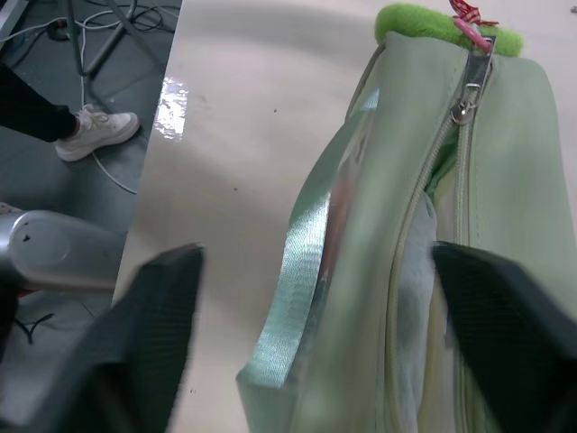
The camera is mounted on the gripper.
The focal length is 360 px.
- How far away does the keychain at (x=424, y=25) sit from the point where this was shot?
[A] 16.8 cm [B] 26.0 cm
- A
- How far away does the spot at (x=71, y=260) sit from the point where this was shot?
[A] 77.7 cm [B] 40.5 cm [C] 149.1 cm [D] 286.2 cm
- B
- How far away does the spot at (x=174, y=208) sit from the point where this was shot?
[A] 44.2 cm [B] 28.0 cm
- B
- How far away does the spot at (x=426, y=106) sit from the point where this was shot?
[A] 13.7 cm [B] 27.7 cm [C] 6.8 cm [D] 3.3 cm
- A
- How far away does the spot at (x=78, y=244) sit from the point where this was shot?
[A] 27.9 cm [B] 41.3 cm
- B
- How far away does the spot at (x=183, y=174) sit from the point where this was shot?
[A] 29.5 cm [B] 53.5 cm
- A
